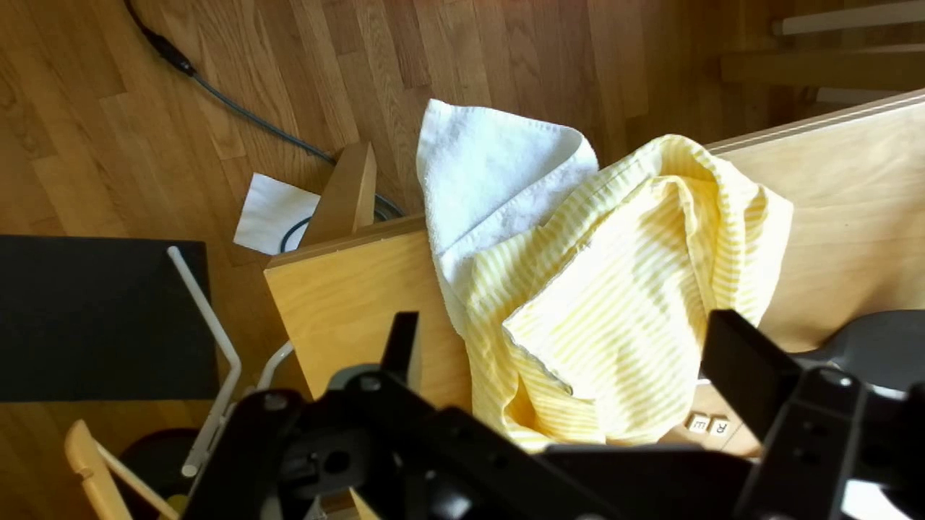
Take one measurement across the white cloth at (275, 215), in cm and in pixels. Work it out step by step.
Real span ~ 16.0 cm
Opposite edges: (262, 252), (287, 184)
Span in the image = sqrt((287 - 262)**2 + (252 - 184)**2) = 72 px
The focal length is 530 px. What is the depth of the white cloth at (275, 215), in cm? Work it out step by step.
Distance = focal length * real span / span in the image = 530 * 16.0 / 72 = 117.8 cm
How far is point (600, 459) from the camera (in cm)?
9.4
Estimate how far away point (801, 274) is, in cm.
49.2
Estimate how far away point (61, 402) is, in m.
1.211
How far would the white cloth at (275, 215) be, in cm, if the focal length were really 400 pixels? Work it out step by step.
Distance = focal length * real span / span in the image = 400 * 16.0 / 72 = 88.9 cm
